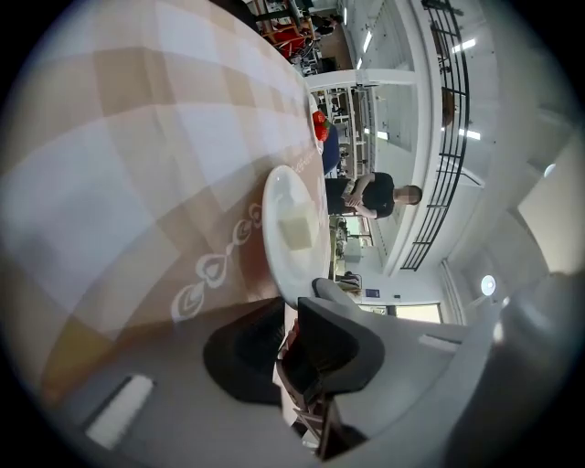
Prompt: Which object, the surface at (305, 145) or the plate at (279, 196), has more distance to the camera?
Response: The surface at (305, 145) is further away.

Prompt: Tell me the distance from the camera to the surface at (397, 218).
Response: About 2.96 meters from the camera.

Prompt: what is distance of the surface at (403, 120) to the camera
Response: 1.91 meters or so.

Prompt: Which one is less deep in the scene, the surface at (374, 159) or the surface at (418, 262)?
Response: The surface at (374, 159) sits closer.

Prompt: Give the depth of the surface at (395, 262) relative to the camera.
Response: It's about 3.42 meters away.

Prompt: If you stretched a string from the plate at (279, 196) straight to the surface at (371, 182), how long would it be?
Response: approx 1.35 meters

